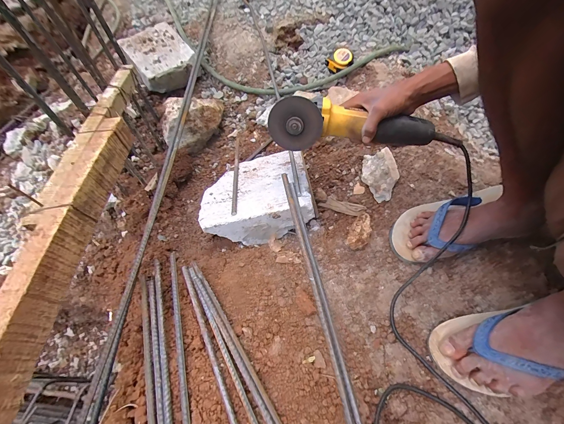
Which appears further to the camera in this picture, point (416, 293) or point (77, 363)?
point (77, 363)

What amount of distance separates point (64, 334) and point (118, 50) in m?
1.051

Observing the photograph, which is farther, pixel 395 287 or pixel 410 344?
pixel 395 287

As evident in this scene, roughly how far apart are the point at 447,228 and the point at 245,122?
62.7 centimetres

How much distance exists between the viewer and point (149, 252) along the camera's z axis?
0.579 m

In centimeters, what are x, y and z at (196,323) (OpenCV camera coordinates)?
(-15.0, 19.6, 44.9)

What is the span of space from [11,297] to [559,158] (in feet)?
2.267

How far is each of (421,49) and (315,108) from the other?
789 millimetres

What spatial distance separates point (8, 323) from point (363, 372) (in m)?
0.486

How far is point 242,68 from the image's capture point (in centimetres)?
88.2

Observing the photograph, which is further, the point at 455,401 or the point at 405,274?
the point at 405,274

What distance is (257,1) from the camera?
100.1 cm

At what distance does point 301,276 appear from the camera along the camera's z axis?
0.510 metres

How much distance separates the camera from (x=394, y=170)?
603 millimetres

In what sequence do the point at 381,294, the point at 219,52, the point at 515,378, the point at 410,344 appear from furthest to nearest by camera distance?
the point at 219,52 > the point at 381,294 > the point at 410,344 > the point at 515,378

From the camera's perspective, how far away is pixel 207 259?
55.9 centimetres

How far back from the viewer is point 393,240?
51.2 cm

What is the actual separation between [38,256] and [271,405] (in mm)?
388

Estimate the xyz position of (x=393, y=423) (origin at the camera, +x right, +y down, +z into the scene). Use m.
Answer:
(0.163, 0.310, 0.375)

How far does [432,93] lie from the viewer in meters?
0.428

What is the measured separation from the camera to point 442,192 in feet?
1.909

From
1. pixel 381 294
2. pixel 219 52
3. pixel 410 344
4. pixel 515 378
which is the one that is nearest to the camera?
pixel 515 378

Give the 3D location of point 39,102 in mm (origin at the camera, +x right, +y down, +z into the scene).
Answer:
(-496, -224, 521)
